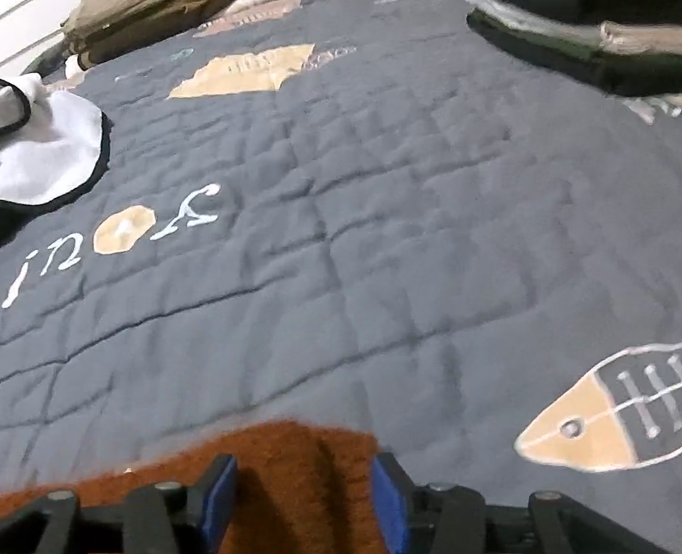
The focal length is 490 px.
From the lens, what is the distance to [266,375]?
0.762ft

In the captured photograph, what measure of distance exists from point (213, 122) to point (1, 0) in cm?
141.7

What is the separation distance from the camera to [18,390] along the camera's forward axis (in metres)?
0.259

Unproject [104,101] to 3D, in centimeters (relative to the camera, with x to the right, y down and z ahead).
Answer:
(-40.5, -32.5, 75.6)

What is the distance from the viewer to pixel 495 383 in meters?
0.200

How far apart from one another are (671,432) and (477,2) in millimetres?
617

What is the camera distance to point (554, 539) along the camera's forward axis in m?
0.068

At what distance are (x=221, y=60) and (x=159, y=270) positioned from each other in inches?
22.26

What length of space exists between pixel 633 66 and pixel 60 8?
1.608 m

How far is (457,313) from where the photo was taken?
23.4 centimetres

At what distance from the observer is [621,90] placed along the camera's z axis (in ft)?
1.245

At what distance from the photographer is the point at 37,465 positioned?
0.214m

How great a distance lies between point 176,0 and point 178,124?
777 mm

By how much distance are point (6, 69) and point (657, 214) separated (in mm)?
1847

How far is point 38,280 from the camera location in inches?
13.61

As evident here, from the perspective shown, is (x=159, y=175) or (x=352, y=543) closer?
(x=352, y=543)

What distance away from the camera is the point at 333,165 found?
37.1 centimetres

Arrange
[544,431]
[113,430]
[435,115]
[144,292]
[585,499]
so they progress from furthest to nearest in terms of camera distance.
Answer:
[435,115] → [144,292] → [113,430] → [544,431] → [585,499]

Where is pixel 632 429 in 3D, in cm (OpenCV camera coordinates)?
(11.9, 5.7, 16.5)

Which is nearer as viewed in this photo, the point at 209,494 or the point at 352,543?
the point at 209,494

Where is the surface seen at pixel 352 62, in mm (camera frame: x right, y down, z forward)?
(18, -272, 579)

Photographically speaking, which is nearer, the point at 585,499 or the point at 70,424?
the point at 585,499

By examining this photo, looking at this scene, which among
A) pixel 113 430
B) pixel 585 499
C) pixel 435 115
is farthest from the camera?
pixel 435 115
